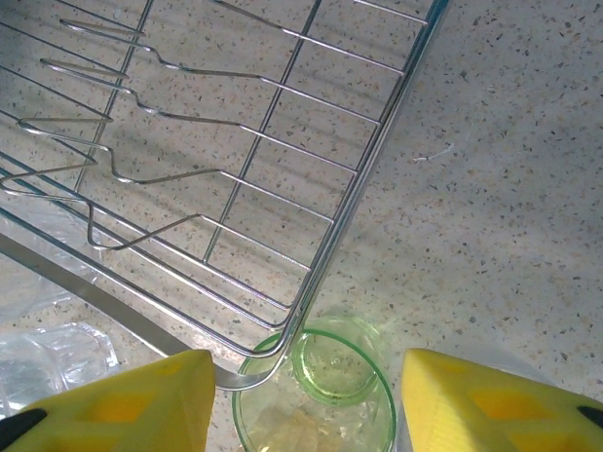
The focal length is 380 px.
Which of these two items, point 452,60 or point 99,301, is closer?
point 99,301

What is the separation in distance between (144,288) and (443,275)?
0.205 m

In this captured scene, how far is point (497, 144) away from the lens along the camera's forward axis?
0.718 ft

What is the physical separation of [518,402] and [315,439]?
0.192 meters

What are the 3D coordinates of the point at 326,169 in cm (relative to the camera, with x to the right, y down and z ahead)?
(1.6, -3.6, 24.4)

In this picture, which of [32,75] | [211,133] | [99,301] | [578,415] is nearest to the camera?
[578,415]

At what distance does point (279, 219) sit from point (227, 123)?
0.076 metres

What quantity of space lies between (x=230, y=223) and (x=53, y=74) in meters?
0.196

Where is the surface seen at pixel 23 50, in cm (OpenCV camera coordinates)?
(-22.7, -14.4, 30.9)

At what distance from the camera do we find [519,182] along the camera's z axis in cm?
21.6

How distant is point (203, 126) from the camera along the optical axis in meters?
0.266

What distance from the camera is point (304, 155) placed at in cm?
24.8

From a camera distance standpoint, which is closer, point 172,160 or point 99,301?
point 99,301

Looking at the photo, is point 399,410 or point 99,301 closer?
point 99,301

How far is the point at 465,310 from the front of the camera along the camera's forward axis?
222 mm

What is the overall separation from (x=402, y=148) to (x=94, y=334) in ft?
0.843

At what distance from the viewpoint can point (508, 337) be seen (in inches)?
8.49

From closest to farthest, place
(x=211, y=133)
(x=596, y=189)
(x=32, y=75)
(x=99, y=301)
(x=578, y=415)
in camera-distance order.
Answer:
(x=578, y=415) < (x=99, y=301) < (x=596, y=189) < (x=211, y=133) < (x=32, y=75)

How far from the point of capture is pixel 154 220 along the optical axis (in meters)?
0.275

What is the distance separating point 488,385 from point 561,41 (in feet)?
0.732

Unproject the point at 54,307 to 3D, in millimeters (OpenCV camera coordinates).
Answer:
(-195, 64, 297)

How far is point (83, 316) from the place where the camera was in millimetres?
289

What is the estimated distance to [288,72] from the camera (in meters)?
0.251
